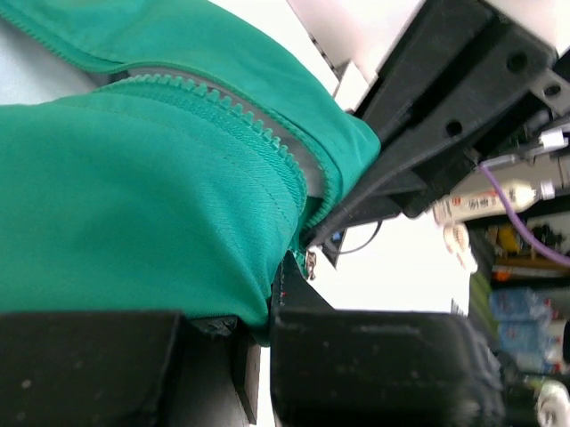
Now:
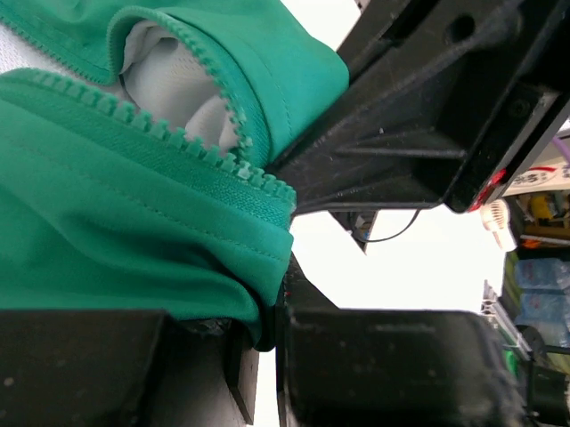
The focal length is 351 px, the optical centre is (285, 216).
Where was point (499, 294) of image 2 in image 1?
[466, 312]
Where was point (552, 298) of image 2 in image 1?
[527, 327]
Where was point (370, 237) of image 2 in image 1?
[342, 250]
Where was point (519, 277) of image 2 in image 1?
[494, 308]
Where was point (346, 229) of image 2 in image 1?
[317, 245]
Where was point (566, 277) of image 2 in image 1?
[538, 306]
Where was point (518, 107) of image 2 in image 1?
moved
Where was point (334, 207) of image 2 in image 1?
moved
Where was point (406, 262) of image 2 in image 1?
[375, 278]
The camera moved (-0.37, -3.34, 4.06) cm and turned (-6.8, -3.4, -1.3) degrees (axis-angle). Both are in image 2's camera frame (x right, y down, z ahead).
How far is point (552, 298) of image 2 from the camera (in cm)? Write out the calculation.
In image 1: (527, 327)
Lens distortion: small
Without the rotation = (527, 327) rotated by (6.8, 3.4, 1.3) degrees = (549, 292)
Shift in y = 292 - 298 = -6 px, too small to triangulate
Estimated depth ≈ 325.9 cm
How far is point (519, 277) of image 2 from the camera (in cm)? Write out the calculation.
In image 1: (494, 308)
Lens distortion: small
Without the rotation = (494, 308) rotated by (6.8, 3.4, 1.3) degrees = (516, 272)
Shift in y = 272 - 277 = -5 px, too small to triangulate
Estimated depth ≈ 350.6 cm
